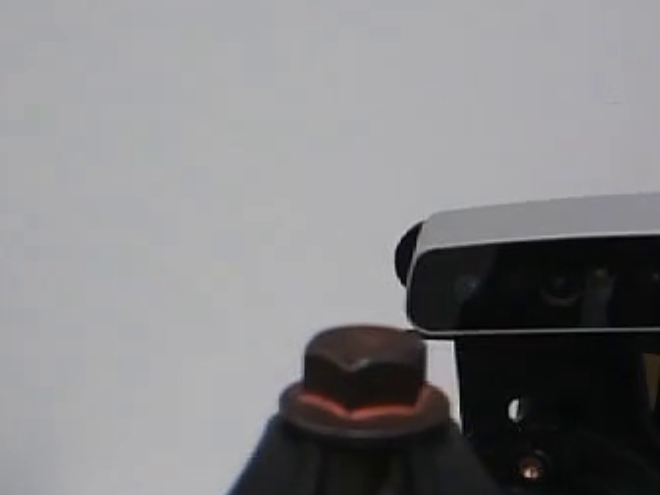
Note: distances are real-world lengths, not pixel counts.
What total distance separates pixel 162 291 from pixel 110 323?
2.11 inches

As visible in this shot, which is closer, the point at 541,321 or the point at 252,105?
the point at 541,321

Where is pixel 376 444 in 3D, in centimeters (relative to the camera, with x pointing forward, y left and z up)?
(10.0, -0.5, -2.0)

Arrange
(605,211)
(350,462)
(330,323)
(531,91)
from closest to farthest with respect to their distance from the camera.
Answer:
(350,462) → (605,211) → (531,91) → (330,323)

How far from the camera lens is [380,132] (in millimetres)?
636

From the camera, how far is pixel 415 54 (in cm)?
60.9

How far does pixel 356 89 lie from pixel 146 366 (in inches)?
11.09

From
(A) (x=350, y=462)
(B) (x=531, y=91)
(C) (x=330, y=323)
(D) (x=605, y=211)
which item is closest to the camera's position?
(A) (x=350, y=462)

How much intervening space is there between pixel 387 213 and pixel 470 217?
435 millimetres

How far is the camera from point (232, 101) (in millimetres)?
651

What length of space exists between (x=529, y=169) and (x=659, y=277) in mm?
429

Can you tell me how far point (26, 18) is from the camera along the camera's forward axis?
2.168 feet

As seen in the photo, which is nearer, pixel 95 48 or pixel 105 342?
pixel 95 48

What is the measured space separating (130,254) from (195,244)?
0.053 m

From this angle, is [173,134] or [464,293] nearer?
[464,293]

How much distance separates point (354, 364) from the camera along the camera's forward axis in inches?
4.04

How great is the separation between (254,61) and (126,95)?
3.81 inches

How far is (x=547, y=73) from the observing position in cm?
59.5

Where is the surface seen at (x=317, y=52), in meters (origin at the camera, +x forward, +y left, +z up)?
(0.623, 0.008, 0.127)

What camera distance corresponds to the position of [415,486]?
9.9cm

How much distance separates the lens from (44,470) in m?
0.816

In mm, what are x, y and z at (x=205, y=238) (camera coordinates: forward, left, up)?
(698, 90, 6)

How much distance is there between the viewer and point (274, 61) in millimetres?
633
